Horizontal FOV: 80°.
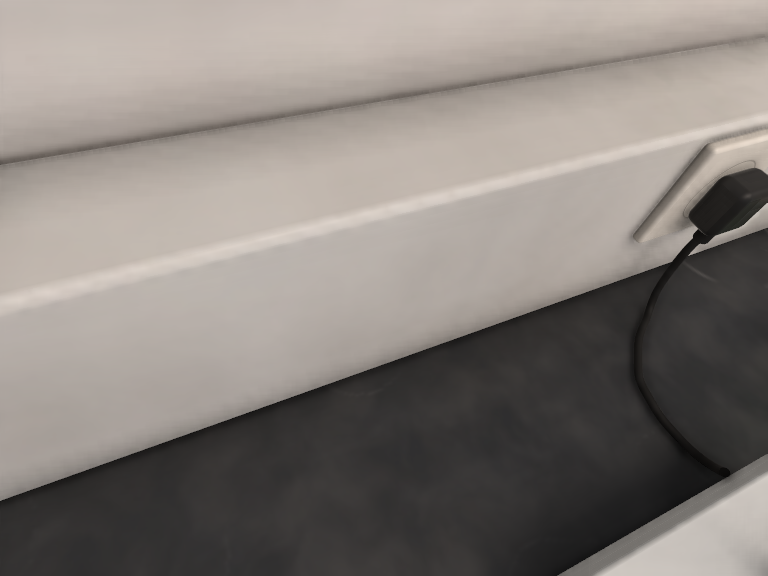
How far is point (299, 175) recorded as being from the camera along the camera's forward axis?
0.678ft

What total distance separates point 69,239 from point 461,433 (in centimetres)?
25.6

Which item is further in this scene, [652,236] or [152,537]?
[652,236]

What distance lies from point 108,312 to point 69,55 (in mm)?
100

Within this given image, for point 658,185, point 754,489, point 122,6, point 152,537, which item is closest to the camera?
point 122,6

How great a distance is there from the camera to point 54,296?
16.3 cm

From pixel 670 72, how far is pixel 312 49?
23.5 centimetres

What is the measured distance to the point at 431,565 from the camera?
271 millimetres

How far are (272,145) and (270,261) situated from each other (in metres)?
0.061

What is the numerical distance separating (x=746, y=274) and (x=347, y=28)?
1.434 ft

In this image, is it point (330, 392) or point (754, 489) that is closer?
point (754, 489)

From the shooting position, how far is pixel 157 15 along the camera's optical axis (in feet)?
0.581

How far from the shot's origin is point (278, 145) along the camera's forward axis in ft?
0.713

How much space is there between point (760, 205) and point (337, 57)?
28.1 cm

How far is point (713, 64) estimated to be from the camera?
0.307 metres

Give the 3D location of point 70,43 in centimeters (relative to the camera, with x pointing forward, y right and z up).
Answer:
(17.3, -11.9, 9.3)

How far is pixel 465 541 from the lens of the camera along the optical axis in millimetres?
280

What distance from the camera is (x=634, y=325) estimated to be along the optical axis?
38.6 cm

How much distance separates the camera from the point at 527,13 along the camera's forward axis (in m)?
0.244

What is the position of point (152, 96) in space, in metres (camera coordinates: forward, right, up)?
(0.200, -0.102, 0.084)

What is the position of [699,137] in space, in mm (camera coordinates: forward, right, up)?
(262, 181, 86)

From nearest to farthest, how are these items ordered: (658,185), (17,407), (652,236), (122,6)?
(122,6) → (17,407) → (658,185) → (652,236)

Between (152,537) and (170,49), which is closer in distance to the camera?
(170,49)
